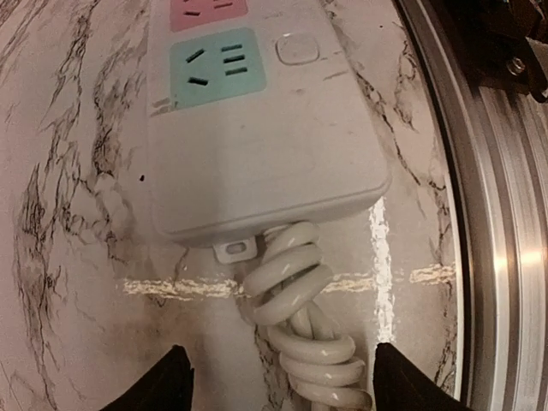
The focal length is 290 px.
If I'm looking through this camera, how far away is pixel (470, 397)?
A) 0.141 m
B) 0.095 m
B
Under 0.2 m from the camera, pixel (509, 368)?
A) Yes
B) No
A
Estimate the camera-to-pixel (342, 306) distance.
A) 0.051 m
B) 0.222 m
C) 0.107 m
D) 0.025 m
C
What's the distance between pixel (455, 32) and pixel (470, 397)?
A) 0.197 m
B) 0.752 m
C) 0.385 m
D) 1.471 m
A
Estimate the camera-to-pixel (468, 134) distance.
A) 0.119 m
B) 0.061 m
A
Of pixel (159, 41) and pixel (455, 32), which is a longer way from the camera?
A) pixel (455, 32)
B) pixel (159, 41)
A
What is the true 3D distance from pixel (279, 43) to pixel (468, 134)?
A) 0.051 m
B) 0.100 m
B
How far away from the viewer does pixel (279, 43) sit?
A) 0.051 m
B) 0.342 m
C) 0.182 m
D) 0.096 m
D
